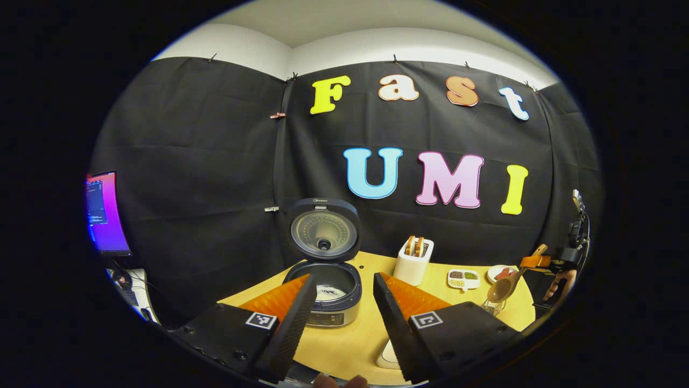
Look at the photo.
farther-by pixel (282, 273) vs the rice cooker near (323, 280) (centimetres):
15
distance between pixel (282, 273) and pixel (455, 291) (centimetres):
76
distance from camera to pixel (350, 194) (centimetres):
101
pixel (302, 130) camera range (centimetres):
108
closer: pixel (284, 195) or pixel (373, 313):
pixel (373, 313)
